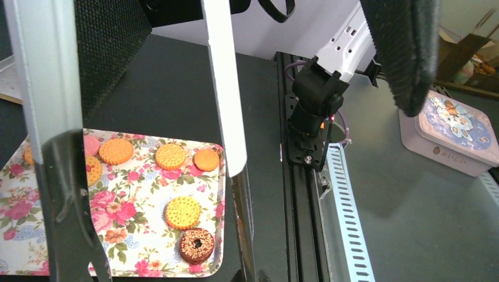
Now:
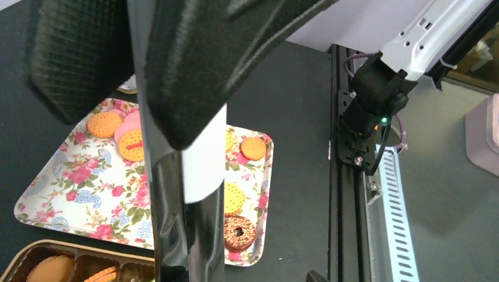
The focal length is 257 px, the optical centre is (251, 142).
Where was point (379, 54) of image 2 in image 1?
[315, 58]
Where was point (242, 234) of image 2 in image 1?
[200, 245]
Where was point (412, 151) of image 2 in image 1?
[356, 144]
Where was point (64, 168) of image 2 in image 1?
[0, 206]
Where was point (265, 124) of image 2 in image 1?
[215, 135]
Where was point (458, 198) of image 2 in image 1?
[398, 182]
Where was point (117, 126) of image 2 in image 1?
hidden
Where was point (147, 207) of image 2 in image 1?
[101, 233]
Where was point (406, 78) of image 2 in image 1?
[340, 79]
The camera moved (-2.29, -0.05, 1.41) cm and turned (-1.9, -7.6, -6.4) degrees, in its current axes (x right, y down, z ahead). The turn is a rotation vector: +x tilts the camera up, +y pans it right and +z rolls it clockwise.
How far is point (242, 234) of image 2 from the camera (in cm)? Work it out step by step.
Match in image 1: (200, 245)
Lens distortion: small
Corrected for the turn = (200, 245) rotated by (1.9, 7.6, 6.4) degrees = (225, 229)
Disparity in x = 225 - 242 = -17 px
Pixels from centre = 225 - 251 = -26 px
Depth = (focal length * move right - pixels from centre * move ahead) / disparity = (257 * (-2.29) - (-26) * 1.41) / (-17) = (-588.53 - (-36.66)) / (-17) = -551.87 / (-17) = 32.5 cm
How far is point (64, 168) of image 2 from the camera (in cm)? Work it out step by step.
Match in image 1: (0, 206)
Lens distortion: small
Corrected for the turn = (0, 206) rotated by (1.9, 7.6, 6.4) degrees = (56, 167)
Disparity in x = 56 - 64 = -8 px, too small to triangulate
Depth by eye ≈ 34.0 cm
